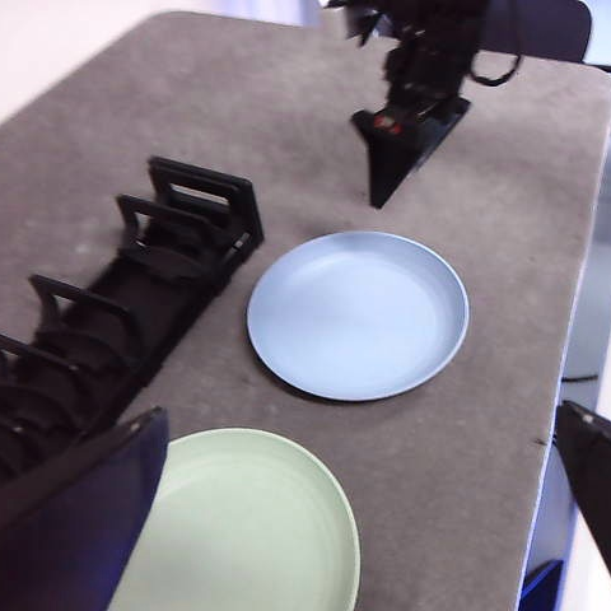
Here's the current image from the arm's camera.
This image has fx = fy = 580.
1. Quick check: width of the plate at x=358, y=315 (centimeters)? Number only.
20.2
